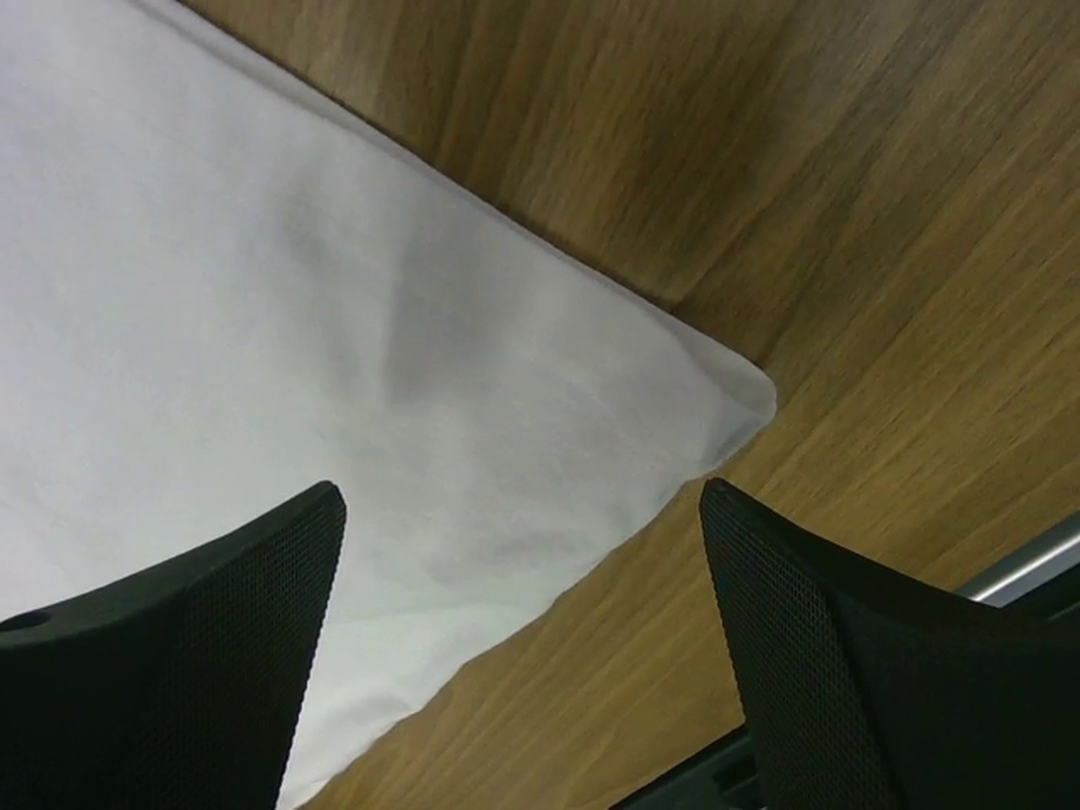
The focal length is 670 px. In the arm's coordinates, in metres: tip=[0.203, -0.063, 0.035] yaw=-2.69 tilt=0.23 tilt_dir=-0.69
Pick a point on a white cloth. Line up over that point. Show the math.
White cloth: at (257, 304)
Where the gripper would land: (530, 422)
Gap right in the image: about -0.062 m
Gap up in the image: about 0.033 m
Image right, in the arm's axes = (cos(yaw), sin(yaw)) = (cos(-2.69), sin(-2.69)) = (-0.900, -0.436)
Image up, in the arm's axes = (-sin(yaw), cos(yaw)) = (0.436, -0.900)
Move = gap right * image right + gap up * image up = -0.062 * (-0.900, -0.436) + 0.033 * (0.436, -0.900) = (0.070, -0.003) m
New position = tip + move = (0.203, -0.063) + (0.070, -0.003) = (0.273, -0.066) m
Distance to move = sqrt(0.070^2 + (-0.003)^2) = 0.070 m
Lined up already (within 0.02 m)? 0.070 >= 0.02, so no
